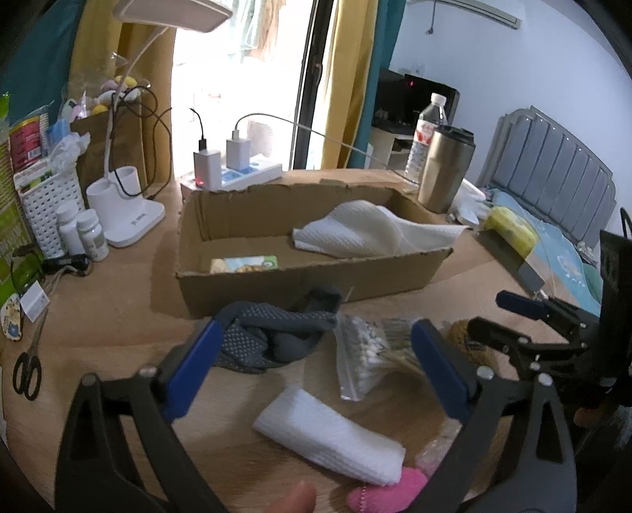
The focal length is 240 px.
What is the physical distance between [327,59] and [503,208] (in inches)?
36.79

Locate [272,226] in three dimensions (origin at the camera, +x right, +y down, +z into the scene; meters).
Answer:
(-0.050, -0.034, 0.285)

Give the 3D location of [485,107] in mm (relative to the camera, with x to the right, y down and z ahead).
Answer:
(1398, -1208, 1329)

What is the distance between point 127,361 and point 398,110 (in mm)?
1975

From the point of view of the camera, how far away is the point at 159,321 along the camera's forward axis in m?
0.185

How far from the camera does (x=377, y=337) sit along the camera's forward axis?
169 millimetres

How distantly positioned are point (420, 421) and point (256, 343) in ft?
0.479

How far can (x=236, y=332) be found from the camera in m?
0.161

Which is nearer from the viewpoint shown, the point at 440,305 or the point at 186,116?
the point at 440,305

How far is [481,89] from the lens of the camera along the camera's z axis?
1.257 meters

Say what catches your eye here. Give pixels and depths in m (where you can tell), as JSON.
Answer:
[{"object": "cardboard box", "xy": [308, 284], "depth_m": 0.188}, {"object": "small box", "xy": [245, 264]}, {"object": "folded white cloth", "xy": [330, 434], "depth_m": 0.125}]

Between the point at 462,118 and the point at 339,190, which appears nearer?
the point at 339,190

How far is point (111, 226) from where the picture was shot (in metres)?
0.241

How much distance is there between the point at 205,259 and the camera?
245 mm

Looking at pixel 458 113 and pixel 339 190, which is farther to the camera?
pixel 458 113

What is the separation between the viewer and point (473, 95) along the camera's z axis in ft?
4.349

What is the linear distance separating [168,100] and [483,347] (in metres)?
0.631

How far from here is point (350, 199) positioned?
29.4 centimetres
